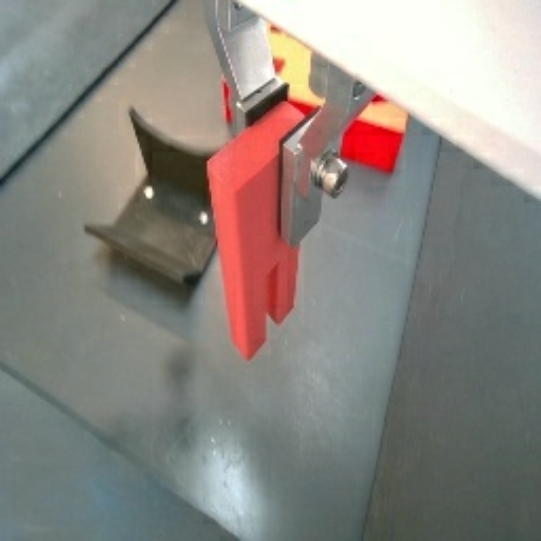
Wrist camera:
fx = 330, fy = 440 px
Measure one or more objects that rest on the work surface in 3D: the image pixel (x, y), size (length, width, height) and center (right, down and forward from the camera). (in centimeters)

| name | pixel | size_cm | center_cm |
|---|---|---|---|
| black plastic bracket | [168, 225] | [12.1, 10.6, 5.6] | [-11.7, -4.7, 35.5] |

